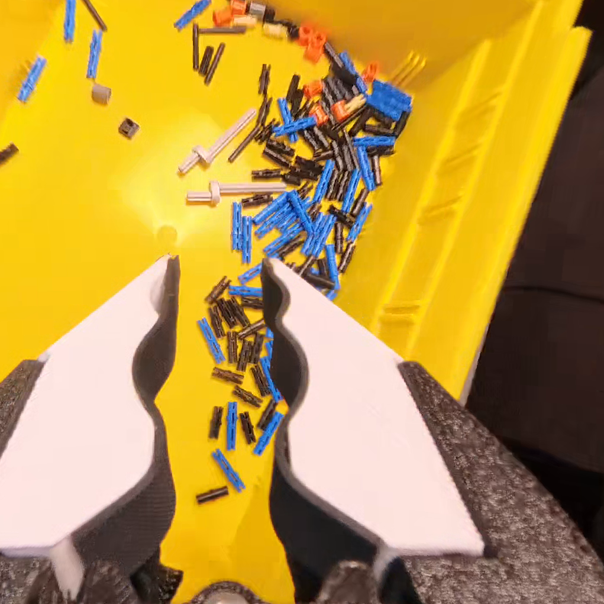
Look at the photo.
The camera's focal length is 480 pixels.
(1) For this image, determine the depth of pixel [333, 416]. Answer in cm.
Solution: 8.4 cm
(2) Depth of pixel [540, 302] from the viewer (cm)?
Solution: 109.9 cm
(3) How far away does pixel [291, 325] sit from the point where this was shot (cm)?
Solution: 10.7 cm
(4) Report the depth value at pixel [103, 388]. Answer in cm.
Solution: 8.2 cm
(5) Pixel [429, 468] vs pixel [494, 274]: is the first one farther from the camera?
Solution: Nope
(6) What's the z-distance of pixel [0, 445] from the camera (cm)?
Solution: 6.9 cm
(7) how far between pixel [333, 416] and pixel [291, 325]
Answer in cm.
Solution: 2.8 cm
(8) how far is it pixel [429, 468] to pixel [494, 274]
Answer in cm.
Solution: 10.9 cm
